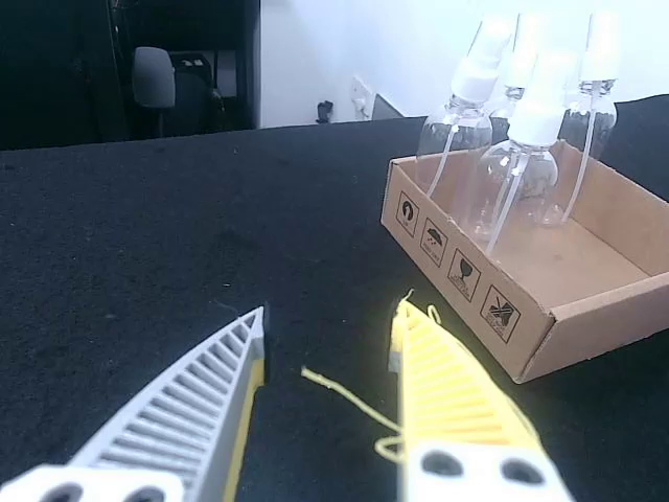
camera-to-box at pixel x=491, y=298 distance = 24.1 cm
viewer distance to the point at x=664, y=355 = 26.6 cm
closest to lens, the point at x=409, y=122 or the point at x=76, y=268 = The point at x=76, y=268
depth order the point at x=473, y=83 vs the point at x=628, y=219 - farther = The point at x=628, y=219
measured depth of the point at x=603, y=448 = 22.2 cm
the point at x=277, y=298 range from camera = 28.4 cm
